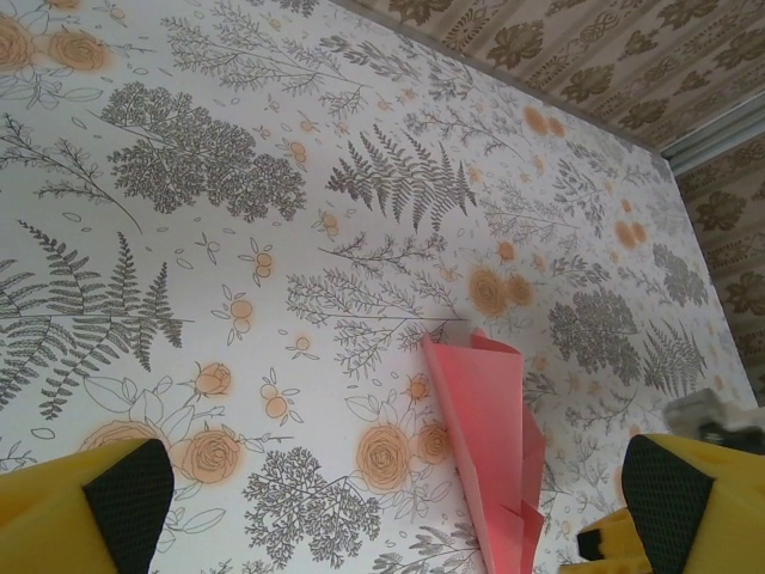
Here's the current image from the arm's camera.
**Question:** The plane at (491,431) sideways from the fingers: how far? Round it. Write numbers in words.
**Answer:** right: seven centimetres

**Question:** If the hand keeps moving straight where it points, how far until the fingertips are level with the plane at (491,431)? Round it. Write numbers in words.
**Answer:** sixteen centimetres

